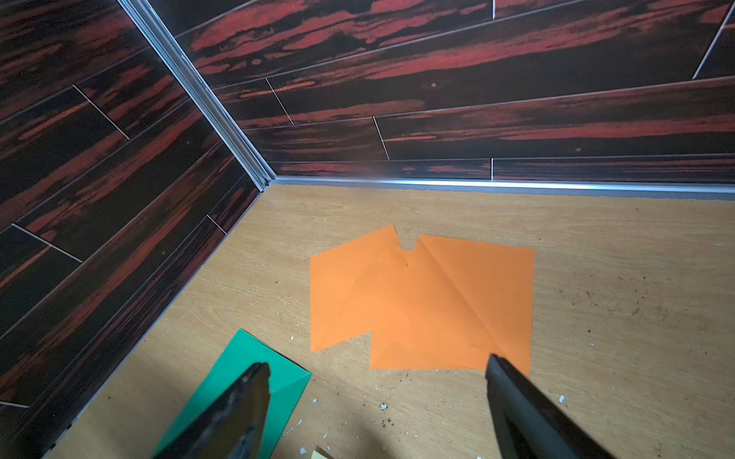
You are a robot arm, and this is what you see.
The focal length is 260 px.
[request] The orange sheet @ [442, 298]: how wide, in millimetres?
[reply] Approximately 213 millimetres
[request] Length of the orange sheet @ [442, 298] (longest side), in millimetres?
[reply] Approximately 361 millimetres
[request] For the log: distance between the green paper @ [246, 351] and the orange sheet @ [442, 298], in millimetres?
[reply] Approximately 354 millimetres
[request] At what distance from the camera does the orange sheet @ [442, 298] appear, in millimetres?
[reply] Approximately 403 millimetres
